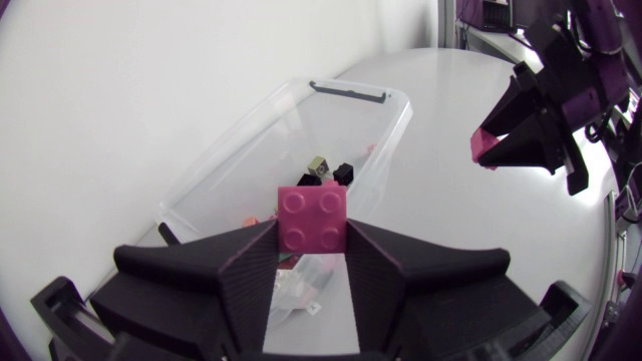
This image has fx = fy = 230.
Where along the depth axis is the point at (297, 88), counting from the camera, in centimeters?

33.5 cm

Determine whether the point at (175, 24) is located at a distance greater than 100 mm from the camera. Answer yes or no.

yes

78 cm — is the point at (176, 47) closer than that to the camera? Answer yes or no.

yes

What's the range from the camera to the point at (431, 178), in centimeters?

36.1 cm

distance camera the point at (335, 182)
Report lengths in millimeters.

366 mm

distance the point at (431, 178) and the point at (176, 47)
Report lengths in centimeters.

53.4 cm

